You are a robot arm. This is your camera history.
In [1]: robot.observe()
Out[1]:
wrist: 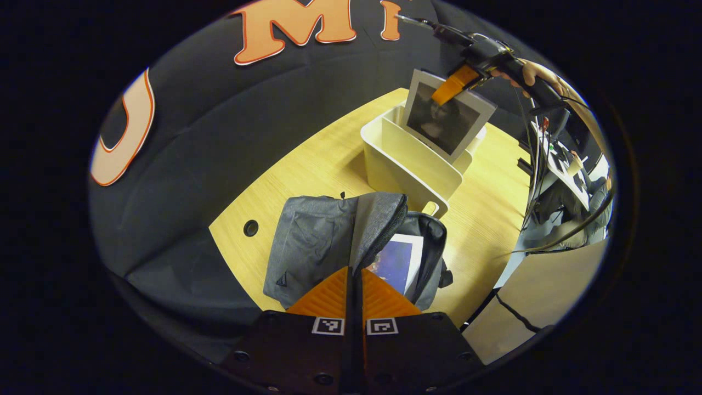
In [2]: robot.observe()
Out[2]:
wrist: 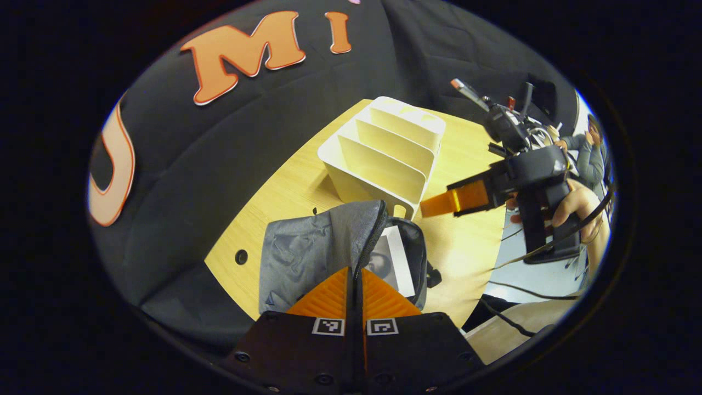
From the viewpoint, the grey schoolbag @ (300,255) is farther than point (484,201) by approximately 22 centimetres.
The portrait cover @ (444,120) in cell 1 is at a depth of 28 centimetres.
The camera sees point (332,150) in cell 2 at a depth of 41 centimetres.
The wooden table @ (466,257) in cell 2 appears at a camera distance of 35 centimetres.
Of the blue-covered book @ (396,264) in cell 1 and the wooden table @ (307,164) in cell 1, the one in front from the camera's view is the blue-covered book.
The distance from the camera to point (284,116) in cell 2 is 49 centimetres.
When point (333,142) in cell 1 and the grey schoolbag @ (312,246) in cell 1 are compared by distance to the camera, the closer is the grey schoolbag @ (312,246) in cell 1.
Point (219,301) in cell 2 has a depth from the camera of 39 centimetres.
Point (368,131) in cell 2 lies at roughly 45 centimetres from the camera.
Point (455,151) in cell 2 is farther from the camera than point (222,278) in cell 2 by 15 centimetres.
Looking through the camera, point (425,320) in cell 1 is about 6 centimetres away.
